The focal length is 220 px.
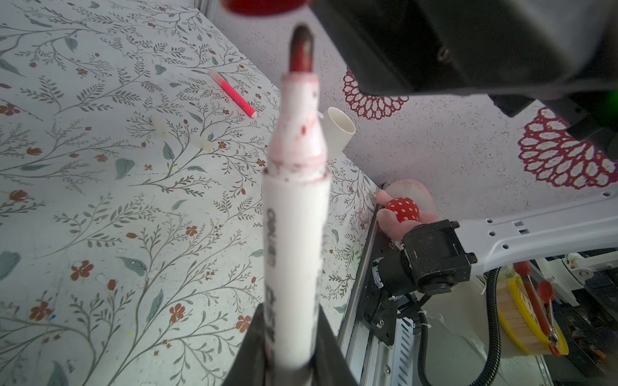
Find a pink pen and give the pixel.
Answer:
(235, 95)

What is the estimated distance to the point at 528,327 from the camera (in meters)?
0.51

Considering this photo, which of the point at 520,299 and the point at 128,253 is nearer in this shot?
the point at 128,253

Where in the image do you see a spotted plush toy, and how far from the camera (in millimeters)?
(401, 210), 478 millimeters

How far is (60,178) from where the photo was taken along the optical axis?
23.6cm

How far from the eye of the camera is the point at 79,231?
22.1cm

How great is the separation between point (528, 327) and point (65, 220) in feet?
2.90

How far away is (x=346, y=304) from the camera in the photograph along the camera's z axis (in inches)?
13.47

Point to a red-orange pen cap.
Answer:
(264, 4)

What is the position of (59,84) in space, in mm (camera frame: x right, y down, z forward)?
(-312, -135, 291)

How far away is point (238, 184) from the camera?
1.173ft

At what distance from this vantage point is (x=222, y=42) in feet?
1.91

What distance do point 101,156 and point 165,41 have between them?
0.32m

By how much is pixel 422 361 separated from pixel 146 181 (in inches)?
19.10

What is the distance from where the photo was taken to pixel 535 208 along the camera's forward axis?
20.00 inches

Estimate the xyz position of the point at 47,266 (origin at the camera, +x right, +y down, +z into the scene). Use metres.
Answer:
(-0.221, 0.065, 0.196)

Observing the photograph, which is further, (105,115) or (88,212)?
(105,115)

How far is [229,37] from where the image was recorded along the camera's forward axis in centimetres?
67.3

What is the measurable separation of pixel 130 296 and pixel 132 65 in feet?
1.19

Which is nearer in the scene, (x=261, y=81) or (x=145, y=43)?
(x=145, y=43)
